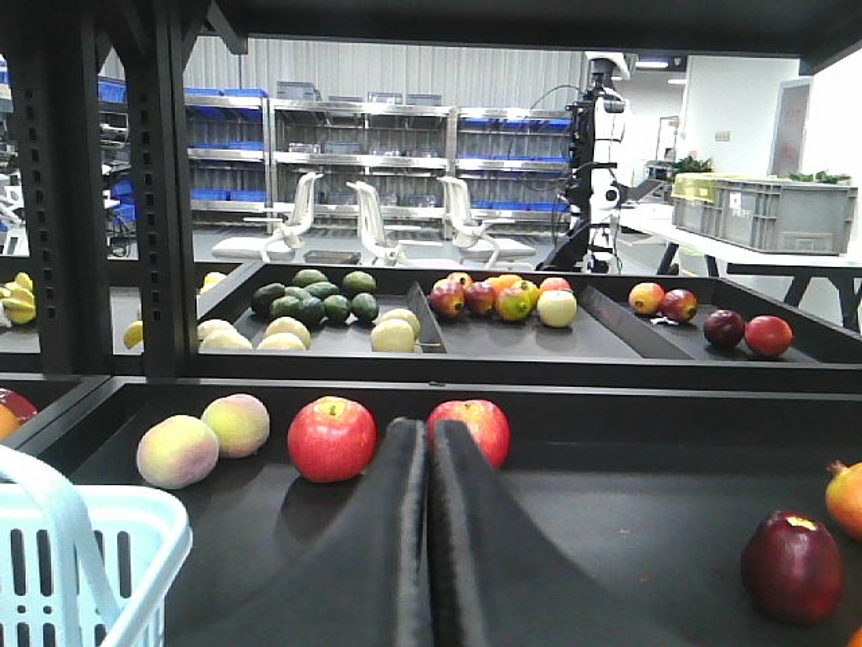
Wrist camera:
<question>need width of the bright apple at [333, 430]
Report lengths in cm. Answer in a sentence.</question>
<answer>From the image, the width of the bright apple at [333, 430] is estimated at 10 centimeters.</answer>
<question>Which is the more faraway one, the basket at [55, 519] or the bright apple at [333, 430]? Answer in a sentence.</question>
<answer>Of the two, the basket at [55, 519] and the bright apple at [333, 430], the farther is the bright apple.</answer>
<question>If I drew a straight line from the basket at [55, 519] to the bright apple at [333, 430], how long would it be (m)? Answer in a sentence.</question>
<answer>The direct distance between the basket at [55, 519] and the bright apple at [333, 430] works out to 0.46 meters.</answer>
